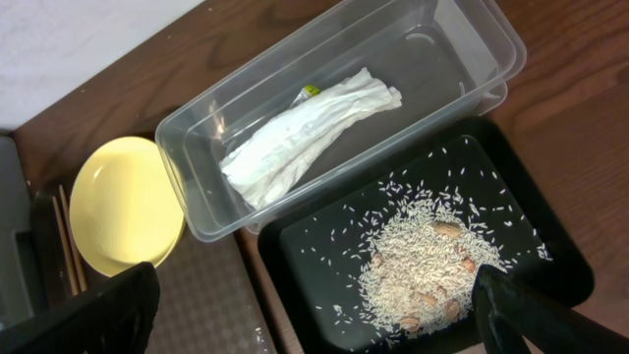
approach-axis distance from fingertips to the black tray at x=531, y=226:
19.3cm
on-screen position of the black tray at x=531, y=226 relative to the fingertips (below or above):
above
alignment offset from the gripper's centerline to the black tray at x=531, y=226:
21.5cm right, 10.4cm down
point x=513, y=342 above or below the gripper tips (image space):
below
